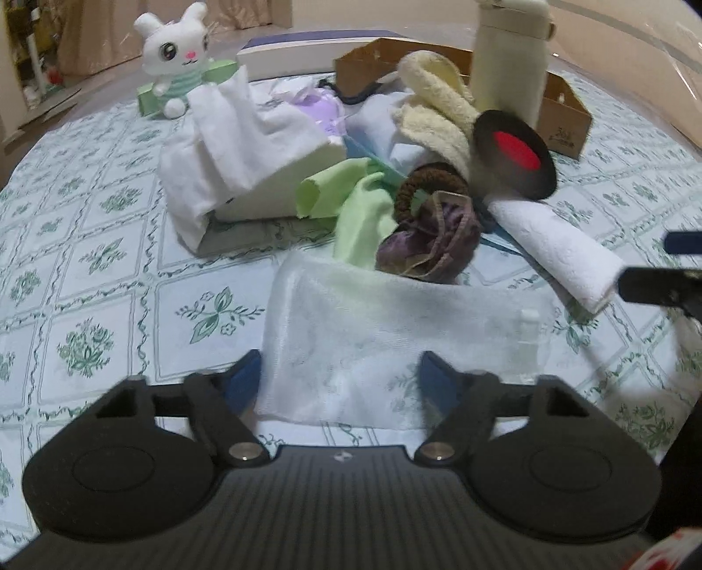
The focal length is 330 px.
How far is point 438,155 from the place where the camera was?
22.0cm

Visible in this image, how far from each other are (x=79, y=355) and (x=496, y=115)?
0.336 m

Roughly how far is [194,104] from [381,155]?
138 mm

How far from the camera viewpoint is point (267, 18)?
56.09 inches

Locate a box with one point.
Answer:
(274, 187)

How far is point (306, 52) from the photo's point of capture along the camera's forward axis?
18.94 inches

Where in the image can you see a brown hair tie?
(416,184)

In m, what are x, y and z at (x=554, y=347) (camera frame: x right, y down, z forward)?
(0.125, 0.041, 0.159)

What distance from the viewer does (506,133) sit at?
0.210 meters

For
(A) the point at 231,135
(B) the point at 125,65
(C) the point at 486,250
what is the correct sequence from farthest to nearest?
(B) the point at 125,65
(C) the point at 486,250
(A) the point at 231,135

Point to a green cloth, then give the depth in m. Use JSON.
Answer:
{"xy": [351, 205], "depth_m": 0.207}

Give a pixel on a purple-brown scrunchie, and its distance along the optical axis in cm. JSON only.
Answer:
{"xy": [430, 245], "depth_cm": 15.8}

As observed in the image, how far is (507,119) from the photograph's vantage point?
0.685 ft

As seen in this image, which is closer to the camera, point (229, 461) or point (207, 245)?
point (229, 461)

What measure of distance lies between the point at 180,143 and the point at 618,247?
355 mm

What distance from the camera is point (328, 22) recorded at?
1067 millimetres

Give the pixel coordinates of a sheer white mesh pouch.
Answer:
(394, 325)

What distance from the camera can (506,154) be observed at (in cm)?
20.6

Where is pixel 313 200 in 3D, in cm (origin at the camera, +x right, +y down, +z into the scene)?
(-1.6, -4.6, 19.2)

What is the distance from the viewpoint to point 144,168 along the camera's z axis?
0.994 feet

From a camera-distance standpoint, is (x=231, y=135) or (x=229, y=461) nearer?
(x=229, y=461)

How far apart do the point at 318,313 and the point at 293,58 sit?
52.4 centimetres
